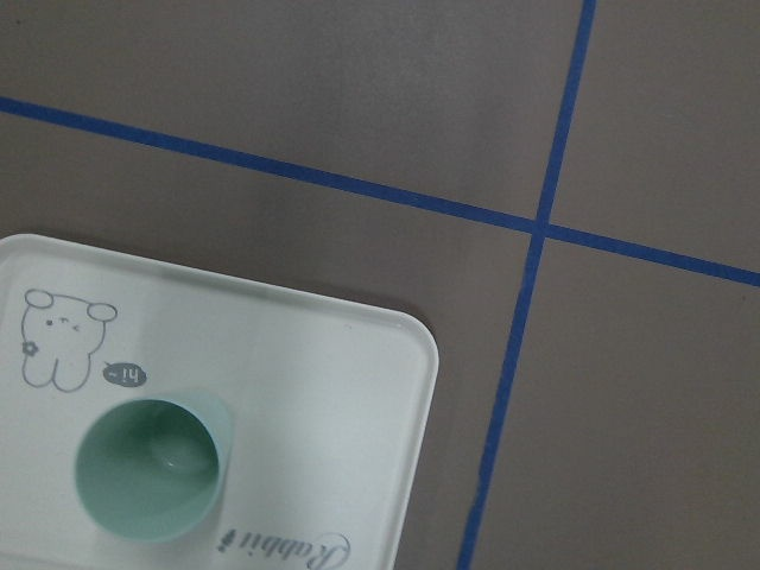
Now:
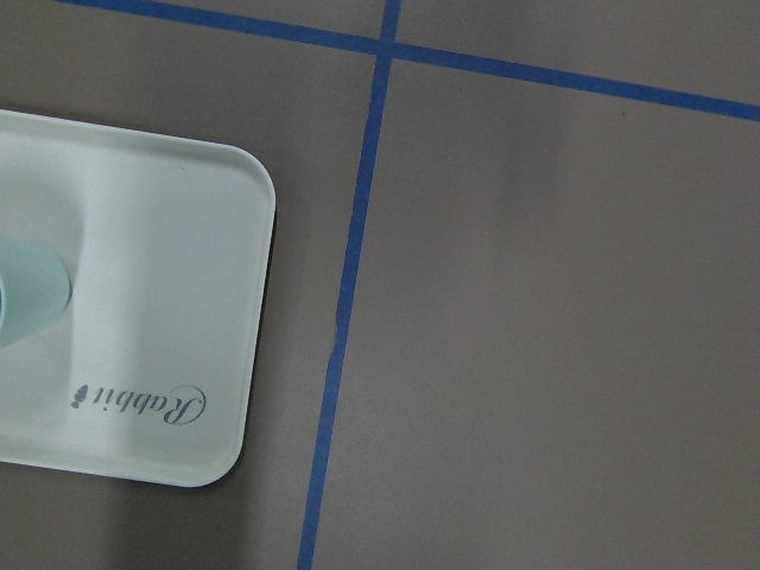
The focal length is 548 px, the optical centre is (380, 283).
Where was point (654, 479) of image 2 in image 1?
out of view
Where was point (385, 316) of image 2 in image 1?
[524, 474]
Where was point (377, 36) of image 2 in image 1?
[532, 217]
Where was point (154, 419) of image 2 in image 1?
[298, 565]
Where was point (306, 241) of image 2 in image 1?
[456, 400]
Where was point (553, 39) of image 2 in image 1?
[687, 230]
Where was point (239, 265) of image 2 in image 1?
[393, 420]
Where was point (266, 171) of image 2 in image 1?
[428, 335]
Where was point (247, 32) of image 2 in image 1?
[416, 205]
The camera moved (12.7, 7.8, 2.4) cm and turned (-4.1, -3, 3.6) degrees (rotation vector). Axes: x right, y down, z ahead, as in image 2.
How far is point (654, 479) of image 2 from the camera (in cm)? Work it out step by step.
Same point in image 1: out of view, so can't triangulate
Depth ≈ 38.1 cm
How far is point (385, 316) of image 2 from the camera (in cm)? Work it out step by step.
Same point in image 1: (524, 474)
Lens distortion: small
Corrected for the turn = (524, 474) rotated by (4.1, 3, -3.6) degrees = (562, 423)
Shift in x = 562 − 385 = 177 px
Pixels from centre = 562 − 380 = 182 px
Depth = (focal length × move right − pixels from centre × move ahead) / shift = (548 × 12.7 − 182 × 2.4) / 177 = (6959.6 − 436.8) / 177 = 6522.8 / 177 = 36.9 cm
